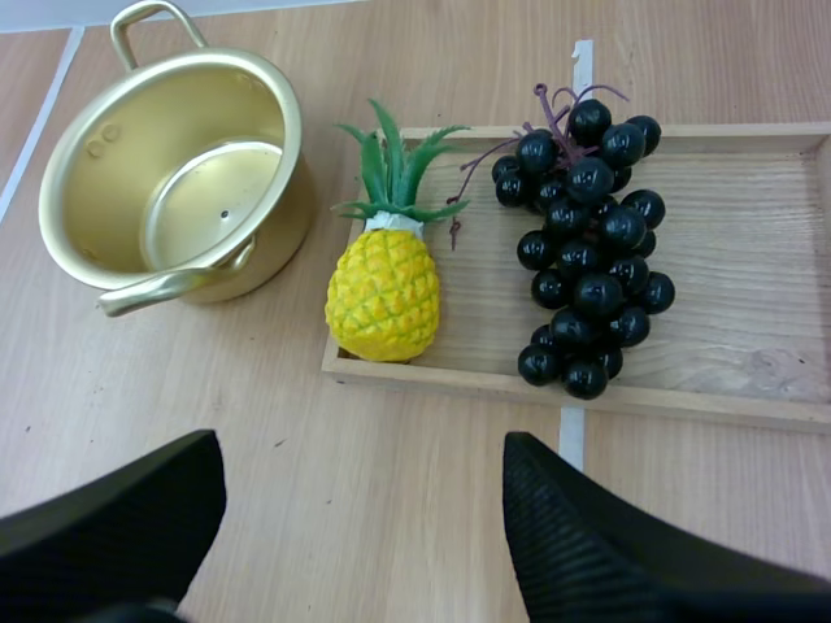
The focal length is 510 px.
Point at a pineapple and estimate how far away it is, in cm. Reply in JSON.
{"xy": [382, 304], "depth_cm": 23.2}
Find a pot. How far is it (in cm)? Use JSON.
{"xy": [177, 194], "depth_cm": 36.6}
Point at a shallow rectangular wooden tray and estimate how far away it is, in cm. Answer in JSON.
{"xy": [736, 353], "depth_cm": 24.7}
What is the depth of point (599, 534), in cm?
6.8
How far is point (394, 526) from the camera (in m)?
0.260
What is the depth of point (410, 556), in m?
0.254
